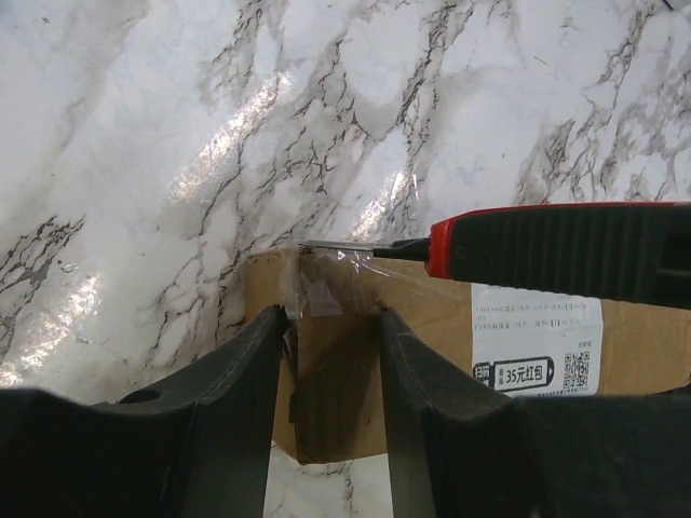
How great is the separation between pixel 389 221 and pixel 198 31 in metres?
0.130

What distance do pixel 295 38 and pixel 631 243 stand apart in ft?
0.632

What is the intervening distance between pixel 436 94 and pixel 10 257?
0.223m

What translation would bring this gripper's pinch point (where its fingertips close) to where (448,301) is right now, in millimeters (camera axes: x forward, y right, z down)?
(13, 45, -4)

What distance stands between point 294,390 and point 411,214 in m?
0.137

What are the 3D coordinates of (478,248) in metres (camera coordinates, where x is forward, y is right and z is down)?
(0.084, 0.026, -0.003)

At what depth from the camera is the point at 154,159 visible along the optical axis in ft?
0.598

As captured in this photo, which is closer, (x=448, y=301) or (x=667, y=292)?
(x=667, y=292)

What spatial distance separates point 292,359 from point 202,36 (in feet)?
0.499

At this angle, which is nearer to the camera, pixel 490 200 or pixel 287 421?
pixel 287 421

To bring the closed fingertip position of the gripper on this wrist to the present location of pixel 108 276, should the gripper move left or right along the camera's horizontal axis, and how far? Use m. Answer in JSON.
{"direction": "left", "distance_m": 0.094}

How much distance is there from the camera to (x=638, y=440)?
3.1cm

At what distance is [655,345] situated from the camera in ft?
0.721

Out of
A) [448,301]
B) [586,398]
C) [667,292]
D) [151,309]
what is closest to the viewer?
[586,398]

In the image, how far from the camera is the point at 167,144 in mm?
184

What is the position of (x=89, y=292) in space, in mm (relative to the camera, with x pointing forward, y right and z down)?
(172, -107, 12)

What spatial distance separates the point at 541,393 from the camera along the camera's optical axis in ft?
0.600

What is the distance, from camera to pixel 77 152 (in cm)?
16.9

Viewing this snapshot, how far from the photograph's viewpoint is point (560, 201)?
0.966 ft

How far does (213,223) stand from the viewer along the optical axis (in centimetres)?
19.3

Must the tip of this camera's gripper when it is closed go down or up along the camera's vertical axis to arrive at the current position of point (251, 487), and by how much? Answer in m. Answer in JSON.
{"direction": "down", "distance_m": 0.031}

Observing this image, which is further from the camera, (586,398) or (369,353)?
(369,353)

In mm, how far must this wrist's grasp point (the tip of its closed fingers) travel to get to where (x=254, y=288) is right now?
51

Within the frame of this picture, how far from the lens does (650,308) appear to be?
0.217 metres

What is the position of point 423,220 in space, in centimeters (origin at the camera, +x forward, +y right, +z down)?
(24.4, 4.3, -2.5)

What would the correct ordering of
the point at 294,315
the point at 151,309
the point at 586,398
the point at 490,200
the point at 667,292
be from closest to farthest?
the point at 586,398, the point at 667,292, the point at 294,315, the point at 151,309, the point at 490,200

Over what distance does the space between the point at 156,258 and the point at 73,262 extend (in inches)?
1.21
